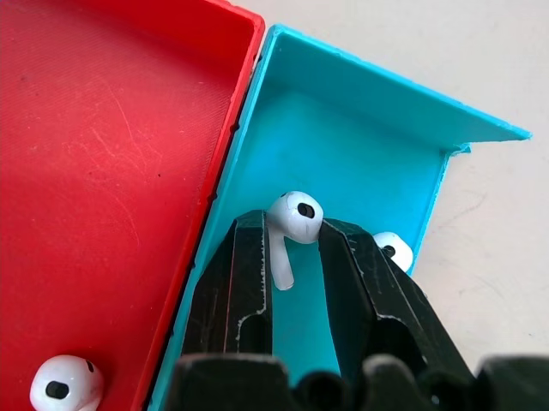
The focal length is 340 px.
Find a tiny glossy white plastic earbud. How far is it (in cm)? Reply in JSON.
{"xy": [395, 248], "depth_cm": 10.9}
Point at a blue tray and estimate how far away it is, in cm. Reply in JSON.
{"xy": [336, 128], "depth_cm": 11.5}
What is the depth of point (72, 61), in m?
0.102
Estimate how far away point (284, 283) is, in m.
0.104
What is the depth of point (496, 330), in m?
0.130
